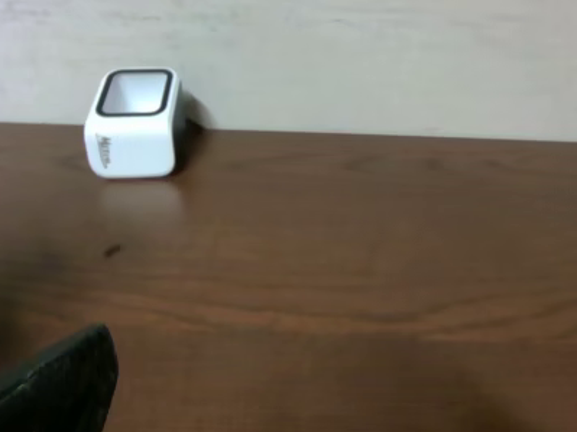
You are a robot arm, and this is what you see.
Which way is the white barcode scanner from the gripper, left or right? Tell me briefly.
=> Left!
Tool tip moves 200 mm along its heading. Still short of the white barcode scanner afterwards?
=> yes
